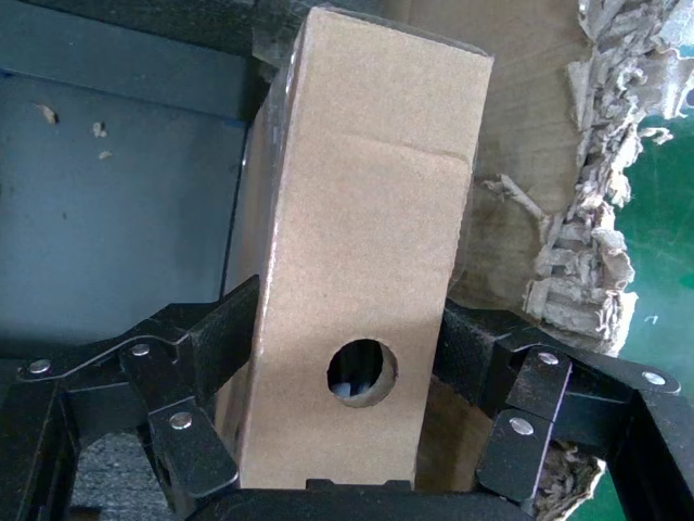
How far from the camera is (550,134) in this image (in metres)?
0.152

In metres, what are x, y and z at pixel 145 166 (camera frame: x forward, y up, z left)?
(0.292, 0.060, 0.128)

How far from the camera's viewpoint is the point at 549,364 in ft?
0.356

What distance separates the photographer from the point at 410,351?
133 millimetres

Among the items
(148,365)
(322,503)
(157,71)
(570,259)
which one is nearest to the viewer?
(322,503)

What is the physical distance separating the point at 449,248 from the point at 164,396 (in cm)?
8.1

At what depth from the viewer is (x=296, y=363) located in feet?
0.412

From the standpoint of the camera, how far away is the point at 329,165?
12.0cm

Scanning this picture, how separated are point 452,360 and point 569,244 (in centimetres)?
4.8

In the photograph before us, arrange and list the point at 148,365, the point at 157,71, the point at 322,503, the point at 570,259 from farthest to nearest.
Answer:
the point at 157,71 → the point at 570,259 → the point at 148,365 → the point at 322,503

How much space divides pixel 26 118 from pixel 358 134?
0.249 m

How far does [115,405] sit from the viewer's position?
94mm

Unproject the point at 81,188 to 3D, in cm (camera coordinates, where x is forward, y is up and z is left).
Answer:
(28.2, 4.5, 16.6)

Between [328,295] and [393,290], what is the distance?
18mm

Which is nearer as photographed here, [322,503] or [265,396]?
[322,503]

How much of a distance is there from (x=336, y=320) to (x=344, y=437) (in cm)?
3.4

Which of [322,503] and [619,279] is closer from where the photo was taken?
[322,503]

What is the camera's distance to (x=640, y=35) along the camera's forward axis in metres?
0.131

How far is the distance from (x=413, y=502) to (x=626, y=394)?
5.8cm

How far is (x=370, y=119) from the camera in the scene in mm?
120

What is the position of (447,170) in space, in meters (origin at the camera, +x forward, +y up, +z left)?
(0.127, 0.023, -0.026)

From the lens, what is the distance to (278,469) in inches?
5.05

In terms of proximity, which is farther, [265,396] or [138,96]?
[138,96]
